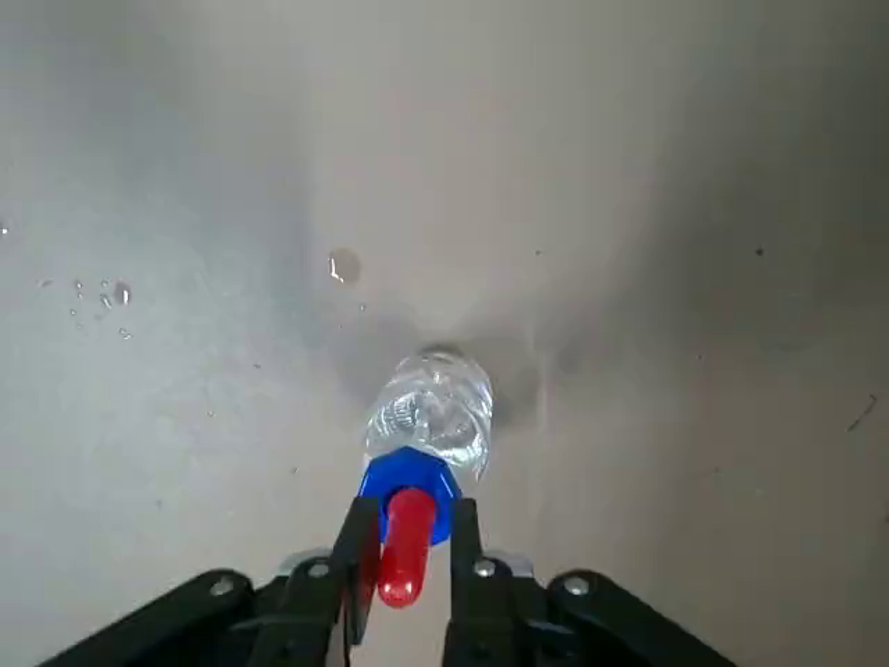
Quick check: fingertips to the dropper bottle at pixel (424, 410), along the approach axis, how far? ~2.4 inches.
